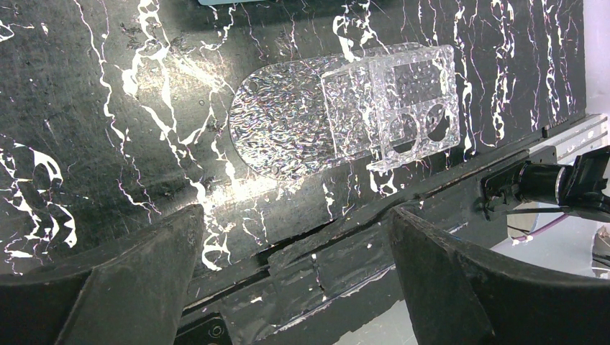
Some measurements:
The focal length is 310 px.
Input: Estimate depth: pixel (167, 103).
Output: roughly 26.7 centimetres
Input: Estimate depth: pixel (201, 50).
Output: roughly 27.5 centimetres
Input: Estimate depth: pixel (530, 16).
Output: roughly 48.5 centimetres
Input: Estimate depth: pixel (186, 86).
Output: roughly 27.3 centimetres
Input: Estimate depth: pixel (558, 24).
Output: roughly 52.1 centimetres
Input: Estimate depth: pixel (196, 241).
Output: roughly 14.3 centimetres
